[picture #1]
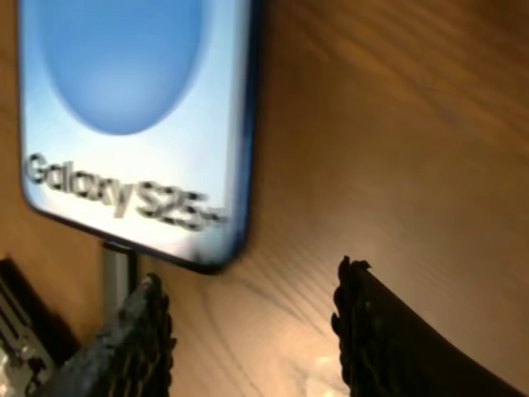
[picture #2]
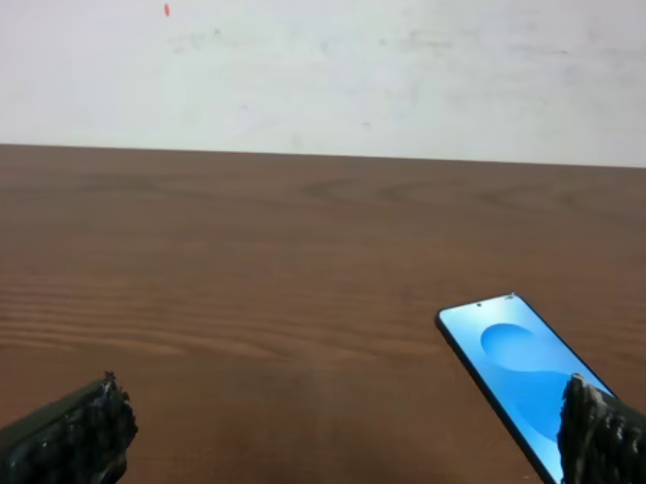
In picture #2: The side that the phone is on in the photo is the right.
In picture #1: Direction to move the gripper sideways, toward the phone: left.
